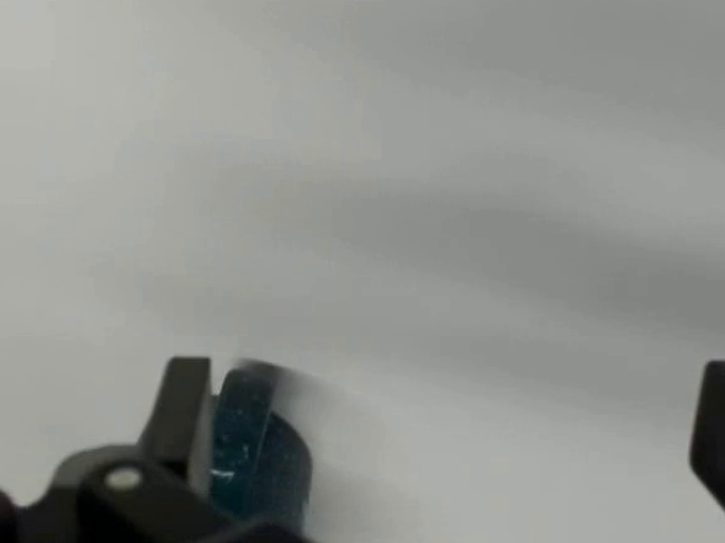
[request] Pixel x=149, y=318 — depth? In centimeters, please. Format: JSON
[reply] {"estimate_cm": 43.5}
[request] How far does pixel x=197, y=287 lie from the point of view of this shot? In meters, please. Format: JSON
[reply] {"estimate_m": 0.424}
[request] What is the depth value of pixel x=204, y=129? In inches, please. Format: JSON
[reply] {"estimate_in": 15.0}
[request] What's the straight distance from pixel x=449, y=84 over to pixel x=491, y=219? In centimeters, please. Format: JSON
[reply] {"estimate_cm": 6.4}
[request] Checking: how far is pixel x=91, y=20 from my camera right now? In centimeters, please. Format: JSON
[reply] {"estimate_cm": 36.0}
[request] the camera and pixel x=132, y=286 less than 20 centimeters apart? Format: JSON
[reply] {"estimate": false}
